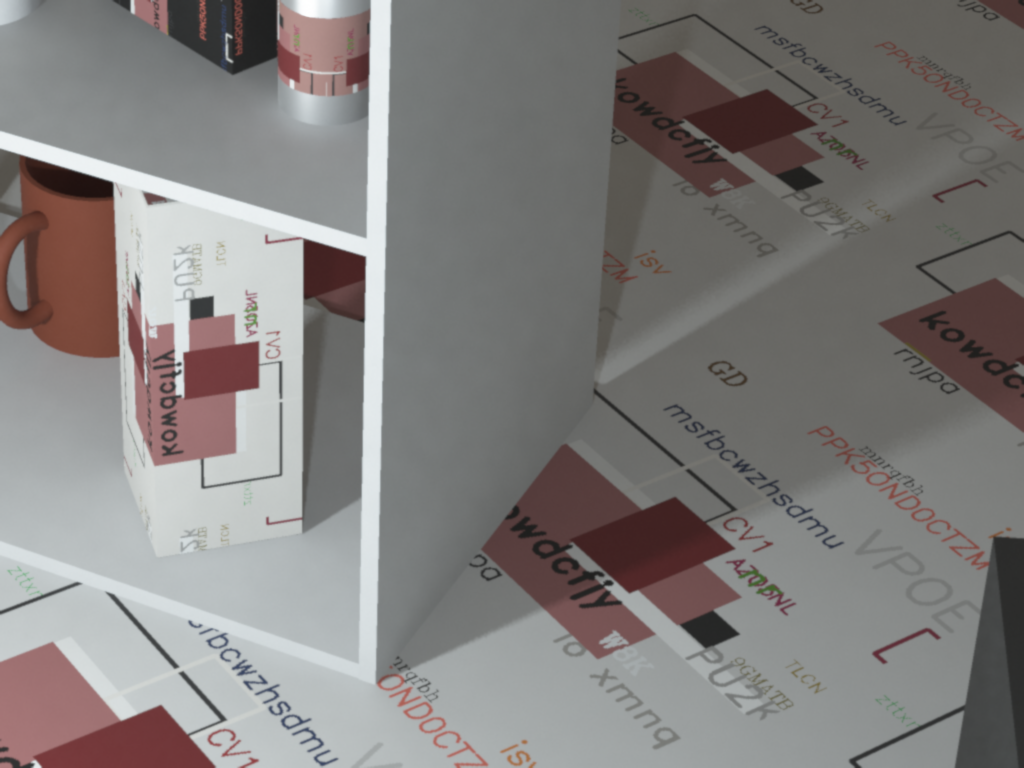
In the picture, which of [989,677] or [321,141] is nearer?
[989,677]

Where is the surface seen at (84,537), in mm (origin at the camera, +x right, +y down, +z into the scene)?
(-206, 74, 1510)

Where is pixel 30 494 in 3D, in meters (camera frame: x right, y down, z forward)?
(-0.236, 0.054, 1.536)

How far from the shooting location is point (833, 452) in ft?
5.271

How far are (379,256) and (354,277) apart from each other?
41.2 centimetres

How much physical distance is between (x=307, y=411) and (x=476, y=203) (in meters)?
0.249

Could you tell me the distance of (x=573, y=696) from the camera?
56.85 inches

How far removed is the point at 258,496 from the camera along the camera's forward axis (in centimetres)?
149.7

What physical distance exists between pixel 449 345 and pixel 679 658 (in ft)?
0.626

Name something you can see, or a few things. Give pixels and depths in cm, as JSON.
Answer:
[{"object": "box", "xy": [209, 373], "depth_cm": 144.6}]

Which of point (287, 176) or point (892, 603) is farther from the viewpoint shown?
point (892, 603)

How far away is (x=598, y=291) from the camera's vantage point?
1587 mm

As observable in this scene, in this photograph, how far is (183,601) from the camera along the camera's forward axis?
147.4cm

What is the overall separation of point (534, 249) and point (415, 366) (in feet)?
0.419

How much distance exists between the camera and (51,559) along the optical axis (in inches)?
58.91

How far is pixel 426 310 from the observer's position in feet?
4.494

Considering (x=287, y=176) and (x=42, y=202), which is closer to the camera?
(x=287, y=176)

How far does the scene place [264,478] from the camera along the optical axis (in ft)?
4.894
